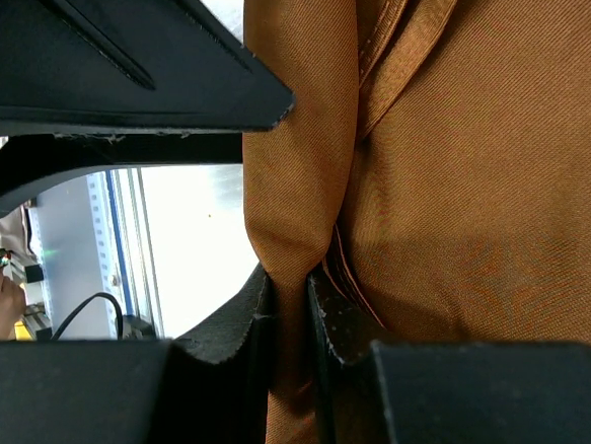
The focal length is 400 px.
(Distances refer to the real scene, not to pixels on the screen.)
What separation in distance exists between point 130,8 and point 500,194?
0.102 m

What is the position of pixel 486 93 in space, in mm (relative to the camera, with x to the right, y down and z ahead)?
(48, -32, 99)

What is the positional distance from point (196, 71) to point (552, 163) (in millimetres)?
88

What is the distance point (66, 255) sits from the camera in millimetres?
490

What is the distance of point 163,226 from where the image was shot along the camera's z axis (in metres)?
0.262

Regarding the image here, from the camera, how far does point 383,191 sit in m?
0.123

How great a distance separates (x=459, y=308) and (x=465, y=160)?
4.1 cm

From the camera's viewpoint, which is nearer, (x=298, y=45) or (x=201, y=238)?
(x=298, y=45)

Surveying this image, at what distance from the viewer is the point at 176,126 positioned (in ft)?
0.323

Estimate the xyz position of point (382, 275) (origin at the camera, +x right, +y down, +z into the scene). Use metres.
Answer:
(0.028, 0.017, 0.127)

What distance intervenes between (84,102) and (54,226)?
0.507 metres

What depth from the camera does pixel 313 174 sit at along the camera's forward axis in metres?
0.119

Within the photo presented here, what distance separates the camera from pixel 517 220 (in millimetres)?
97

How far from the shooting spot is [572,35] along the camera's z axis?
0.086m

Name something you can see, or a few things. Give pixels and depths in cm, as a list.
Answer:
- cloth [294,229]: 12.2 cm

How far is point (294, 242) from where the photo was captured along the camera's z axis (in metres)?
0.122

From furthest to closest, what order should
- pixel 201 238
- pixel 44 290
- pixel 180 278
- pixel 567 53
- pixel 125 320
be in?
pixel 44 290, pixel 125 320, pixel 180 278, pixel 201 238, pixel 567 53

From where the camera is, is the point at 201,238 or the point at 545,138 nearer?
the point at 545,138
